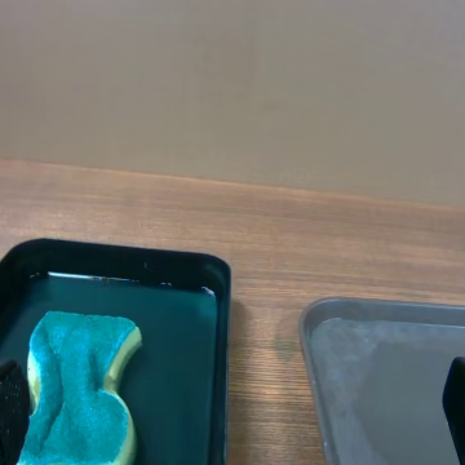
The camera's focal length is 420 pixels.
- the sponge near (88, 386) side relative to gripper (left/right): left
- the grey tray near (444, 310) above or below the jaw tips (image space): above
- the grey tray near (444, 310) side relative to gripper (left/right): right
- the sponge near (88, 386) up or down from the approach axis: down
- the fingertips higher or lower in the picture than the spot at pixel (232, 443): higher
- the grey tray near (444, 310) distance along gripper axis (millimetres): 244
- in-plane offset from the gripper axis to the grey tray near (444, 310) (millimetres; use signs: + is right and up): [192, -161]
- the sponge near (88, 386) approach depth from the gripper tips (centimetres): 11.4
